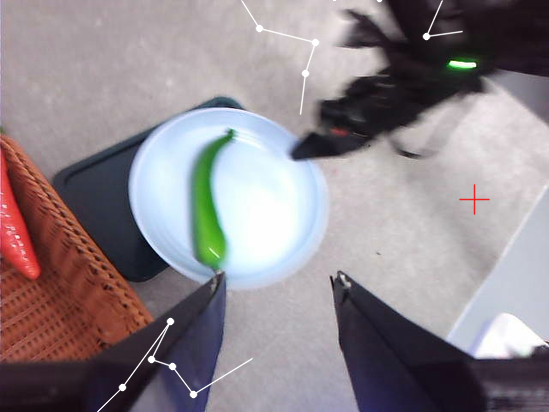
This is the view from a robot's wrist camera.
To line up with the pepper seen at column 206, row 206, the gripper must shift left.
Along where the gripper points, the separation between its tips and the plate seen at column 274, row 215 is 27 cm.
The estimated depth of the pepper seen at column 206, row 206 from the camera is 37 cm.
